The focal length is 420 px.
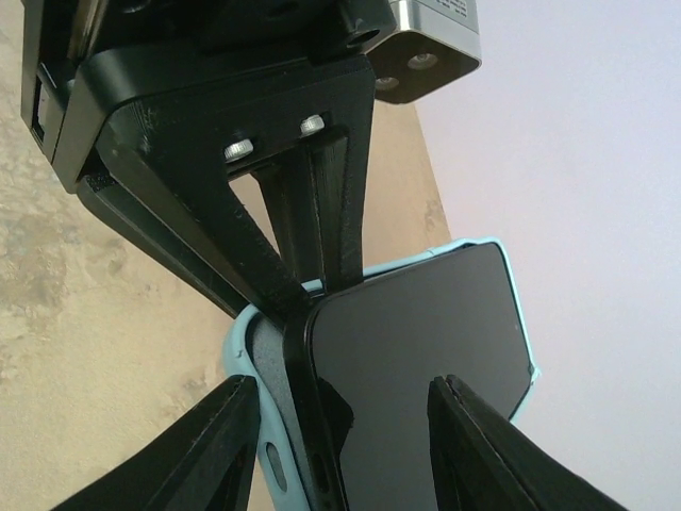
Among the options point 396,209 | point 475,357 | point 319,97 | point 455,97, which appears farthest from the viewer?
point 455,97

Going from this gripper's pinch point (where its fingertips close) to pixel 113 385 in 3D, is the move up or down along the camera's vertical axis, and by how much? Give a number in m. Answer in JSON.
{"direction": "down", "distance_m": 0.062}

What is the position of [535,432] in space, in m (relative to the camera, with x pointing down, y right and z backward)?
(0.239, 0.260, -0.551)

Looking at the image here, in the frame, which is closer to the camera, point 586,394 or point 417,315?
point 417,315

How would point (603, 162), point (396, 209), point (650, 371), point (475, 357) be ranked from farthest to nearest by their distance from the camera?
point (396, 209)
point (603, 162)
point (650, 371)
point (475, 357)

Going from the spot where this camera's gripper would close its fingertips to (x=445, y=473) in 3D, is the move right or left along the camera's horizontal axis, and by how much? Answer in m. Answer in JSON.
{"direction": "right", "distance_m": 0.021}

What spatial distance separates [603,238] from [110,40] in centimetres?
55.1

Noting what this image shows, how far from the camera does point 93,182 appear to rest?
99 mm

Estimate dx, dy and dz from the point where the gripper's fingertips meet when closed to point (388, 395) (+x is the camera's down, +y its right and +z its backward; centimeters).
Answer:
(0.3, 1.2, -1.0)

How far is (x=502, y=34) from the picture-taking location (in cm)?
59.3

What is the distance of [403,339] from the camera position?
0.12 meters

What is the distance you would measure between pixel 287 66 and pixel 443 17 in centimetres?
6.4

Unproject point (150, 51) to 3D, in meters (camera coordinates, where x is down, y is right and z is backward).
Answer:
(-0.034, -0.033, -0.071)

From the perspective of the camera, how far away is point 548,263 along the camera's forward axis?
0.54m

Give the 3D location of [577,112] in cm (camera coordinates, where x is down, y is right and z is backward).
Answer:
(-17.6, 29.6, -51.6)

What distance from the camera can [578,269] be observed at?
514 millimetres

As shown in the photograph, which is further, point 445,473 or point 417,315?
point 417,315

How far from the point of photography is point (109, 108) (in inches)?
2.72

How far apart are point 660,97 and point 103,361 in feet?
1.96

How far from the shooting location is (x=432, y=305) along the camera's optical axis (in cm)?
13.5

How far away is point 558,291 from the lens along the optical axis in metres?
0.53

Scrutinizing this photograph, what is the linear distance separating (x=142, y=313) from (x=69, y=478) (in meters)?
0.12

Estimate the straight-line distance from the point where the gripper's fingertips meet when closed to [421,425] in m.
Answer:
0.03

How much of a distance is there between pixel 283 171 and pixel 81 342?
250 mm

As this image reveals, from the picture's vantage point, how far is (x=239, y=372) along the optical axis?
0.10 metres

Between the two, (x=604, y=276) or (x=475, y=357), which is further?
(x=604, y=276)

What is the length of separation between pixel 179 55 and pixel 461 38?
94mm
